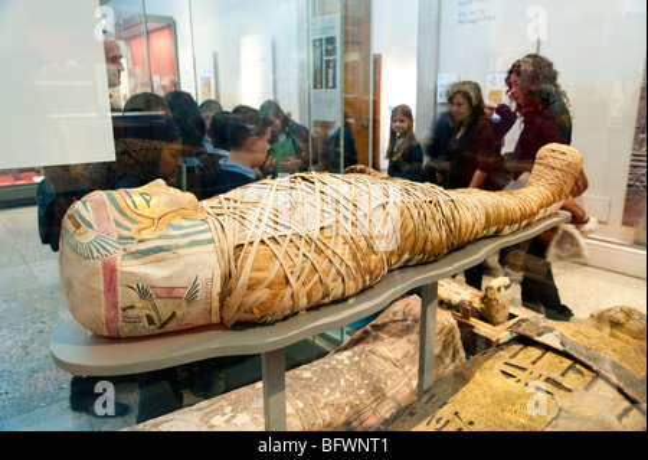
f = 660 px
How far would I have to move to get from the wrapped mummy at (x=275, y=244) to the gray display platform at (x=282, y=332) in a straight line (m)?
0.24 metres

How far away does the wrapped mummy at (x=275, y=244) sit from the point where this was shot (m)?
1.79 metres

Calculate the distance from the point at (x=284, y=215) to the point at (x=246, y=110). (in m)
0.73 metres

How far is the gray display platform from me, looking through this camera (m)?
1.78 metres

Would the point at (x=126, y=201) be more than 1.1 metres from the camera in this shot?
yep

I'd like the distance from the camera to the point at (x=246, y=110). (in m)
2.42 metres

